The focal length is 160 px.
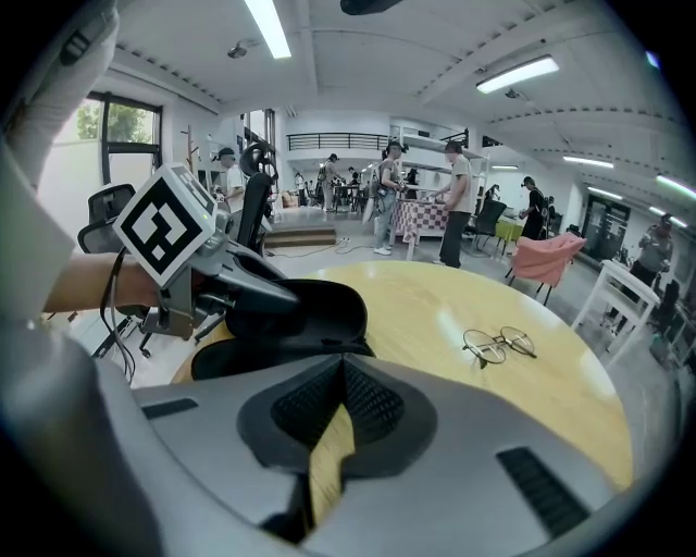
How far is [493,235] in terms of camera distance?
2.187m

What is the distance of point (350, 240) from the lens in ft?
9.789

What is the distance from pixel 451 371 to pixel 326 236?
2912 millimetres

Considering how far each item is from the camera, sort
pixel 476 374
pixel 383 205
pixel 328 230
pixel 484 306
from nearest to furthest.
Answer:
pixel 476 374
pixel 484 306
pixel 383 205
pixel 328 230

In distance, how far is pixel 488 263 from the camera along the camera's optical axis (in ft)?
7.055

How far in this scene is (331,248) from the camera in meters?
2.685

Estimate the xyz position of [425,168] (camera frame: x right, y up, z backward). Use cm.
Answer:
(150.1, 197.5, -256.0)

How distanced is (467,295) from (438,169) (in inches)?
132.52

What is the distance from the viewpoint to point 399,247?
8.750 feet

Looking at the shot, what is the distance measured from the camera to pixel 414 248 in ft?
8.631

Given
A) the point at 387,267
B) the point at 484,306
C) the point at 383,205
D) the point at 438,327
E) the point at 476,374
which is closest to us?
the point at 476,374

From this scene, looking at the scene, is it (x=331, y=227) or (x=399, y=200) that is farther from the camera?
(x=331, y=227)

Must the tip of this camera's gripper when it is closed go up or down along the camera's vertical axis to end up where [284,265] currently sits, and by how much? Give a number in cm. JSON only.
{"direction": "up", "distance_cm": 16.7}

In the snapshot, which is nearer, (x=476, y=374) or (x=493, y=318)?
(x=476, y=374)

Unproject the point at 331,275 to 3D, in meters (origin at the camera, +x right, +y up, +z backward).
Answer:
(-0.026, -0.003, -0.311)

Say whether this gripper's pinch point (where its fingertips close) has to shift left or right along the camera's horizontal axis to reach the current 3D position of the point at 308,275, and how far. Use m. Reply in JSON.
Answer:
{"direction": "left", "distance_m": 0.064}

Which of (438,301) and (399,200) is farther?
(399,200)

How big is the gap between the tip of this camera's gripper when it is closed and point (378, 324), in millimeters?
110

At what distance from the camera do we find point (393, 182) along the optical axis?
6.736 feet

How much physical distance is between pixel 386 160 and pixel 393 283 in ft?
7.919

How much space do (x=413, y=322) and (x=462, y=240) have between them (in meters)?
3.954

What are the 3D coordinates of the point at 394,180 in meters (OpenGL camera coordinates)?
(0.690, 1.323, -2.068)

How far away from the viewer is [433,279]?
29.7 cm

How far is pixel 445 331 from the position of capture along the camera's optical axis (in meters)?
0.186

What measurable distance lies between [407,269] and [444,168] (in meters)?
3.197

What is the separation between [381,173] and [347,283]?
7.576 ft

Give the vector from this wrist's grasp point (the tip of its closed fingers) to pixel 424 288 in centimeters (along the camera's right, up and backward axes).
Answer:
(14.6, 2.8, -16.3)
